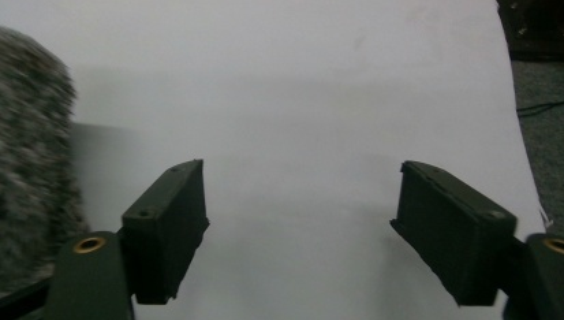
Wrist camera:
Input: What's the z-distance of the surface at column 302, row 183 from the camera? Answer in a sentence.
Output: The photo places the surface at column 302, row 183 at a depth of 128 millimetres.
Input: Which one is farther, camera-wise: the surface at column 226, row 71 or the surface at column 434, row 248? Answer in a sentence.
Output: Comparing the surface at column 226, row 71 with the surface at column 434, row 248, the object at greater depth is the surface at column 226, row 71.
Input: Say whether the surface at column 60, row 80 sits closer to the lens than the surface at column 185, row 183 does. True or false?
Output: False
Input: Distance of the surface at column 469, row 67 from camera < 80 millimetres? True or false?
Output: False
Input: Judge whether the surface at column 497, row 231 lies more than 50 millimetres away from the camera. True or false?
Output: True
